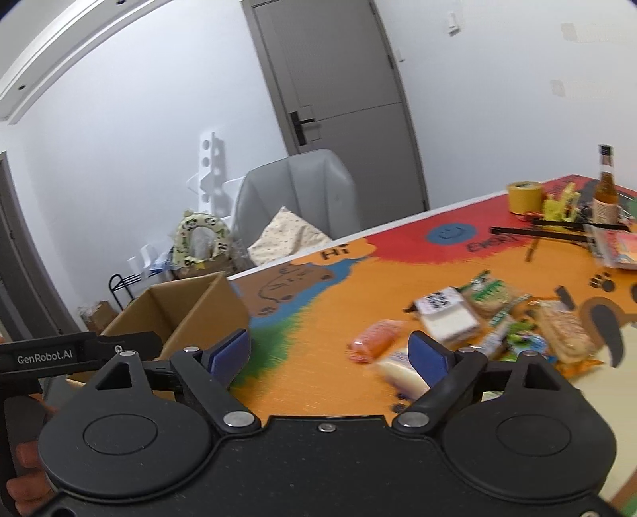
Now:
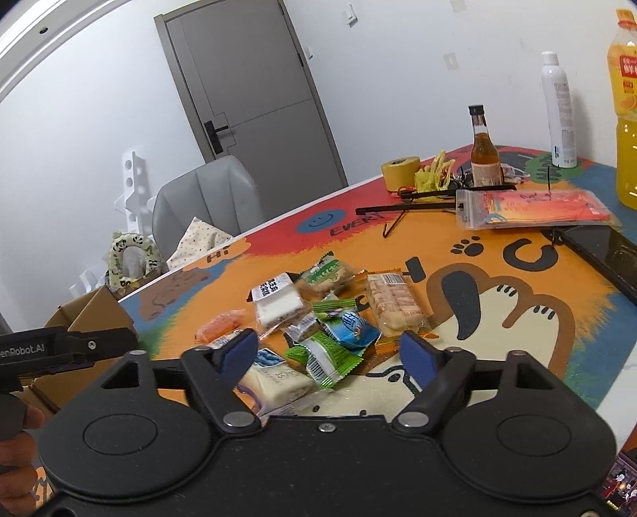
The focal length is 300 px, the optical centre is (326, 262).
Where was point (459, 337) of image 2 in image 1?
[612, 365]
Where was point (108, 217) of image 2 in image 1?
[178, 195]
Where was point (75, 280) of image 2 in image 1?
[134, 253]
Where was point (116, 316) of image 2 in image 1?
[230, 309]
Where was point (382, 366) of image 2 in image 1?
hidden
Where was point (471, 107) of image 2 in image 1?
[602, 147]
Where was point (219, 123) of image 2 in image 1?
[305, 115]
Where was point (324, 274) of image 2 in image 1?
[490, 293]
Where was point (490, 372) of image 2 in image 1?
on the gripper
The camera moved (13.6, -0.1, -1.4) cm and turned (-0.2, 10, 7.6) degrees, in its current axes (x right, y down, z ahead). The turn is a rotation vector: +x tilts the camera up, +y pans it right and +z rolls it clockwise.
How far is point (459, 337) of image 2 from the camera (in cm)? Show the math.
Match in image 1: (612, 365)
Lens distortion: too large to triangulate
Depth by eye ≈ 22.7 cm
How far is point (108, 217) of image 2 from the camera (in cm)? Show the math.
Match in image 1: (178, 195)
Lens distortion: too large to triangulate
Depth by eye ≈ 167.3 cm
